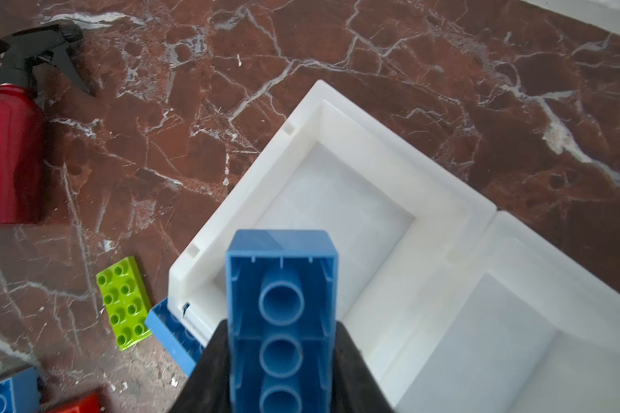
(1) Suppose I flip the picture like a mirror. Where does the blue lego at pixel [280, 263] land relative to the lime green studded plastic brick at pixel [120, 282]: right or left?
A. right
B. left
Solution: B.
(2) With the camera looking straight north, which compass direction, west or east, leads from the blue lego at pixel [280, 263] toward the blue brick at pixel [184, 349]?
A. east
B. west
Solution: B.
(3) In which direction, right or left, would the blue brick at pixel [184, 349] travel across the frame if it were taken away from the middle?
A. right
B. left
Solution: B.
